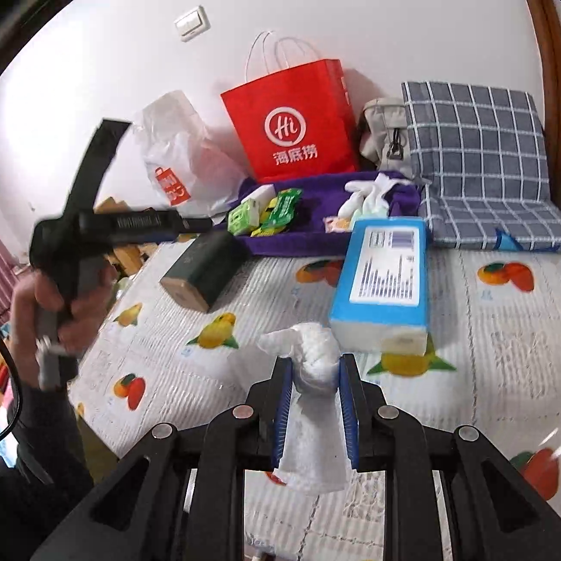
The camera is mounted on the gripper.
**What does the blue tissue pack measure across in inches? Round it.**
3 inches

**How far apart are the crumpled white cloth located at x=315, y=380 and the fruit-patterned bed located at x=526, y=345 in real space, point to point in inches? Round it.**
9 inches

**Which has the larger depth value, the crumpled white cloth or the fruit-patterned bed?**
the fruit-patterned bed

